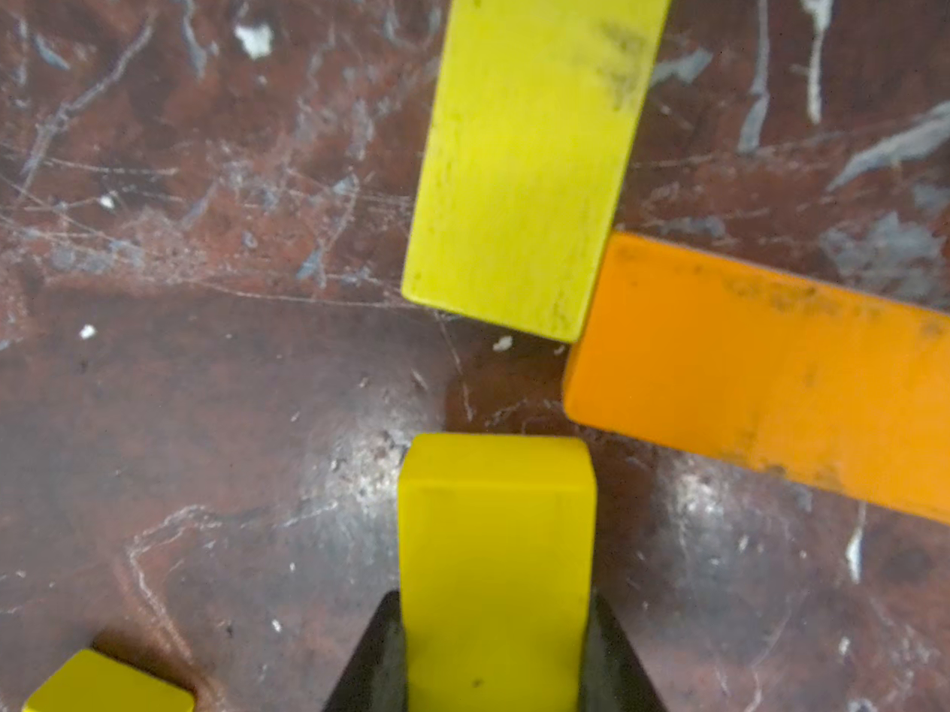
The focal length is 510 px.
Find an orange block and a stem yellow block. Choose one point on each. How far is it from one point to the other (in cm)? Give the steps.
Orange block: pixel (878, 410), depth ≈ 7.5 cm
Stem yellow block: pixel (541, 105), depth ≈ 7.1 cm
Offset in the image plane ≈ 6.5 cm
Depth offset = 7.5 − 7.1 = 0.4 cm
Straight-line distance = √(offset in the image plane² + depth offset²) = √(6.5² + 0.4²) = 6.5 cm
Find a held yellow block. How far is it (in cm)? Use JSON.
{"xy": [496, 595], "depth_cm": 8.0}
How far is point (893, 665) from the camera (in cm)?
9.8
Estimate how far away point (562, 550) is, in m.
0.078
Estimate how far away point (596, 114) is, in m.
0.071
